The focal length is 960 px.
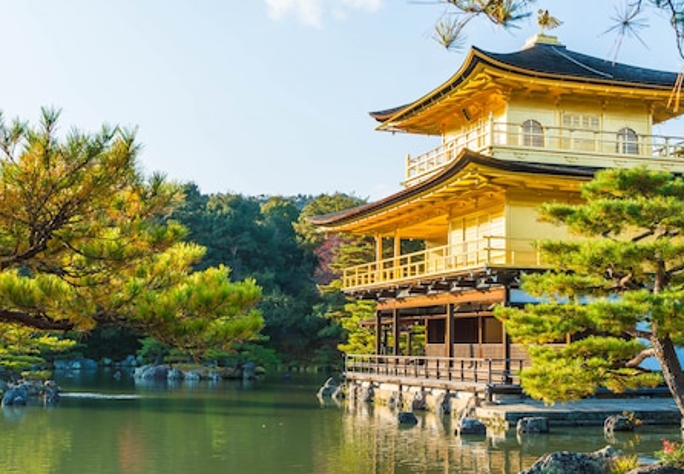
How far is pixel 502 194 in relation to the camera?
21339mm

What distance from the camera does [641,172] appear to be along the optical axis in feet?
38.6

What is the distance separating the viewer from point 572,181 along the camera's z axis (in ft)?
67.7

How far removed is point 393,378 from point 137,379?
1699cm

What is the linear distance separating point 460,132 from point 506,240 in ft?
18.0

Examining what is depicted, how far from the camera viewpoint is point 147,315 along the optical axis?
5188 millimetres

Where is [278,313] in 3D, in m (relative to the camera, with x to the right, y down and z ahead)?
(-3.00, 3.63, 45.30)

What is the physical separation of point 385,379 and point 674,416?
887 cm

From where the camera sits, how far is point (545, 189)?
2101 cm

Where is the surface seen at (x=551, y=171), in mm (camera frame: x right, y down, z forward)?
(4422, -1395, 20002)

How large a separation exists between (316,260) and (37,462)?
123 ft

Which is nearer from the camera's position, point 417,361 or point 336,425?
point 336,425

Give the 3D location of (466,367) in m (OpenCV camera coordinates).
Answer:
(2.82, 2.94, 21.40)

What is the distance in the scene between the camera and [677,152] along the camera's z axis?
23442 millimetres

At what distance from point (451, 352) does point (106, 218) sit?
1786cm

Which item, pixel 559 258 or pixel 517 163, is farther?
pixel 517 163

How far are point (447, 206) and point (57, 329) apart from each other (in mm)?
19336

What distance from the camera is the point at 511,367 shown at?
66.2 feet

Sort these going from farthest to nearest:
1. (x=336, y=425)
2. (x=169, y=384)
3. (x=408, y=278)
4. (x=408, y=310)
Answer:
(x=169, y=384) > (x=408, y=310) > (x=408, y=278) > (x=336, y=425)

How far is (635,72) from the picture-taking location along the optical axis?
77.8ft

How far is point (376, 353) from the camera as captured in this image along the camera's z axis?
94.9ft

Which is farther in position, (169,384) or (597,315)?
(169,384)

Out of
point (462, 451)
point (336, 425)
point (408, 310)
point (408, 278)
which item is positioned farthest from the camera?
point (408, 310)
